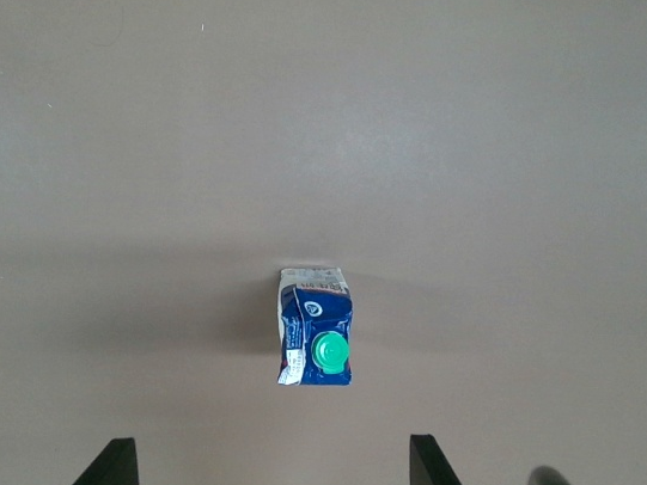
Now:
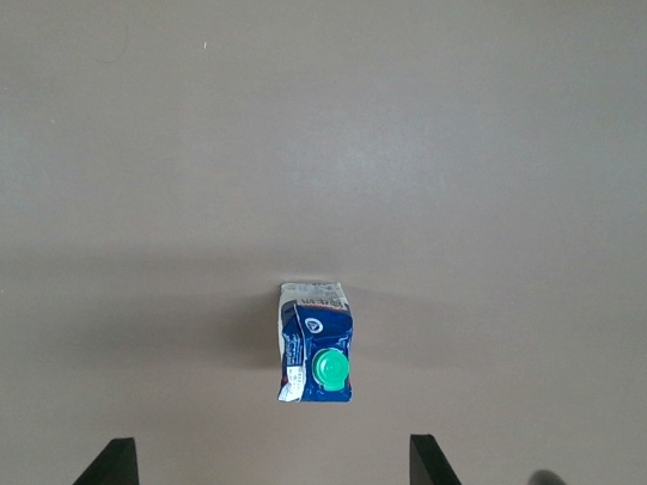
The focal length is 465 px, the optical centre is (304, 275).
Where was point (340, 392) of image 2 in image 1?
[339, 375]
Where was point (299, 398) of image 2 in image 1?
[299, 381]
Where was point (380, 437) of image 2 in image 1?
[381, 422]
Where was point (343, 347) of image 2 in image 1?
[343, 330]
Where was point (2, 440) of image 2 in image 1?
[4, 426]
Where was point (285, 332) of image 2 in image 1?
[284, 315]
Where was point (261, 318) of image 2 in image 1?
[261, 304]
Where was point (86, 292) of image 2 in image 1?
[86, 278]
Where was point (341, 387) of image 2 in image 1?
[340, 370]
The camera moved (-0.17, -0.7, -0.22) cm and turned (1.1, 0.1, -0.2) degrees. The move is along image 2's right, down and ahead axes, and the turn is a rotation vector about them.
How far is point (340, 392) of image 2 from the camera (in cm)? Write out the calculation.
Same point in image 1: (339, 375)
Lens distortion: small
Without the rotation = (339, 375) rotated by (-1.1, -0.1, 0.2) degrees = (338, 384)
Disparity in y = 384 - 392 = -8 px, too small to triangulate
Estimated depth: about 41.5 cm
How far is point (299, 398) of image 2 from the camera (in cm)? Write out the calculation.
Same point in image 1: (299, 381)
Lens distortion: small
Without the rotation = (299, 381) rotated by (-1.1, -0.1, 0.2) degrees = (298, 390)
Disparity in y = 390 - 398 = -8 px, too small to triangulate
Estimated depth: about 40.9 cm
